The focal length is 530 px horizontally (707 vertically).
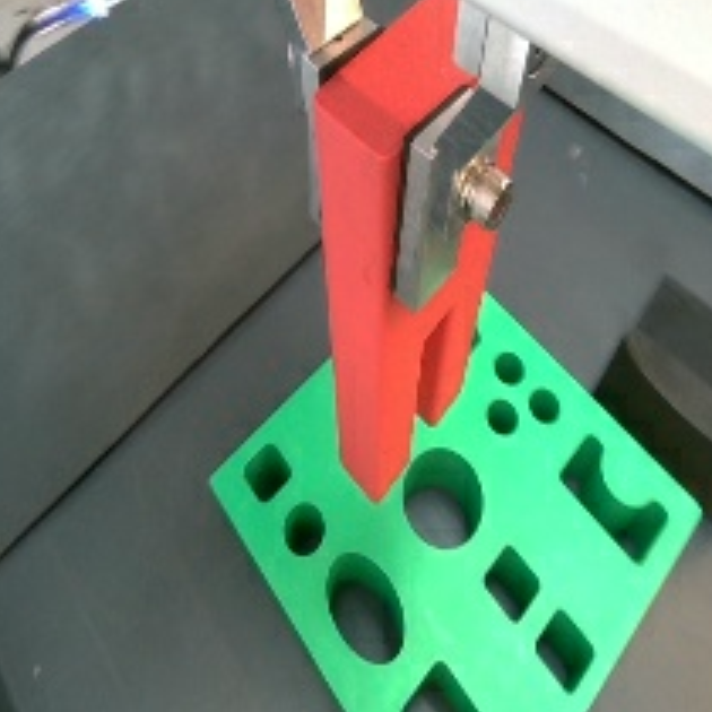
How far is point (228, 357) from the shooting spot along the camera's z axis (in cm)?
45.6

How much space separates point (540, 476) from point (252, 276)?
0.266 metres

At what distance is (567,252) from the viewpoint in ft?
1.635

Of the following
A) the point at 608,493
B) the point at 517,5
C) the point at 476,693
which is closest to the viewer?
the point at 517,5

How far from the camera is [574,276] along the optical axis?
48.7cm

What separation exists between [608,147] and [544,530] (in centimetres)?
36.2

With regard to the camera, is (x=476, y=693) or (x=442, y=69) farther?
(x=476, y=693)

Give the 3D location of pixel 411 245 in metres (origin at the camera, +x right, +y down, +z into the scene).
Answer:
(0.013, -0.020, 0.126)

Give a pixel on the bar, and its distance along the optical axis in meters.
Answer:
(381, 262), 0.136 meters

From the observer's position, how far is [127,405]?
1.371ft

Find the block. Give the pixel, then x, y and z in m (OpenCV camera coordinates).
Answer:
[466, 554], at (0.069, 0.093, 0.335)

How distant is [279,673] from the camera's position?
0.353 m

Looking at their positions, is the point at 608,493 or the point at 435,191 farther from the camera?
the point at 608,493

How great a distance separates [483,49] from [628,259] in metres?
0.457

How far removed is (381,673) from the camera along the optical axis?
307 millimetres

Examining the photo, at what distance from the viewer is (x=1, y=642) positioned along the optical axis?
1.185ft

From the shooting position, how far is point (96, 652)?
0.358 m

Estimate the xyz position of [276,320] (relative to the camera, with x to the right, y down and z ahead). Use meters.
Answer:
(-0.071, -0.024, 0.470)
